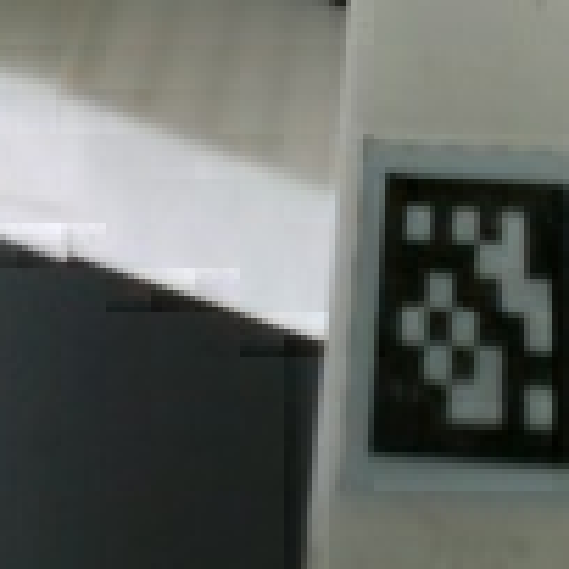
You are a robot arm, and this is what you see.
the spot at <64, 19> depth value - 15.7 cm.
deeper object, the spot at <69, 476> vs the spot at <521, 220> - The spot at <69, 476>.
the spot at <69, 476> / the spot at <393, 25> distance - 16.9 cm.
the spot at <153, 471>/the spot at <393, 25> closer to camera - The spot at <393, 25>.
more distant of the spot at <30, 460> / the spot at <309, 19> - The spot at <30, 460>.
